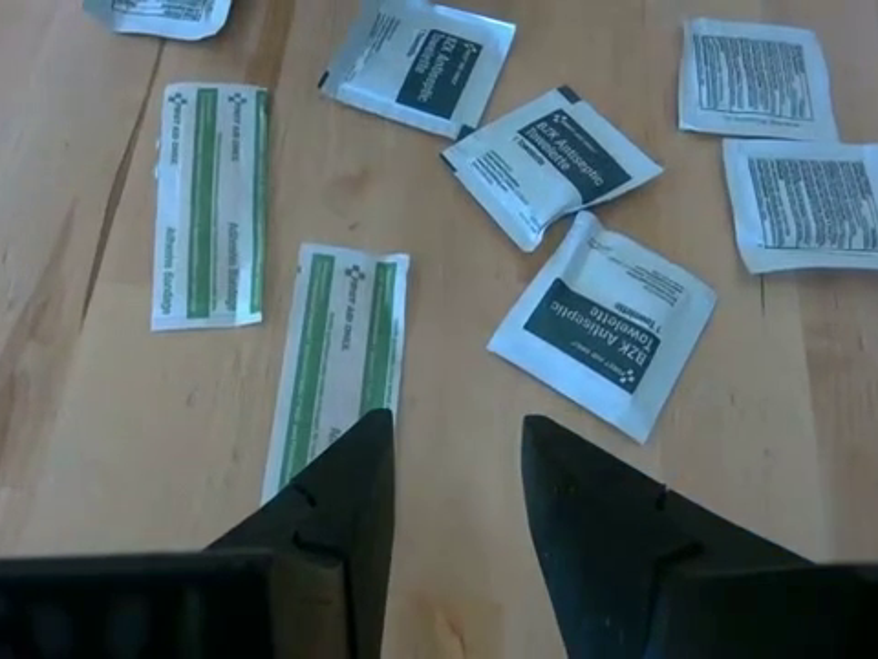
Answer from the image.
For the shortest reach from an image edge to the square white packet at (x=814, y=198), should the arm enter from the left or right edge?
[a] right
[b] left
a

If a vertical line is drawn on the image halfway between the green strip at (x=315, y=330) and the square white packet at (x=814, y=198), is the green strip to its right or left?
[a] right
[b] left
b

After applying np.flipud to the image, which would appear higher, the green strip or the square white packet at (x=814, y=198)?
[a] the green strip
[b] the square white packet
a

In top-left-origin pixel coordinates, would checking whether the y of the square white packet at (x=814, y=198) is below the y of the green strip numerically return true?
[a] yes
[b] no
a

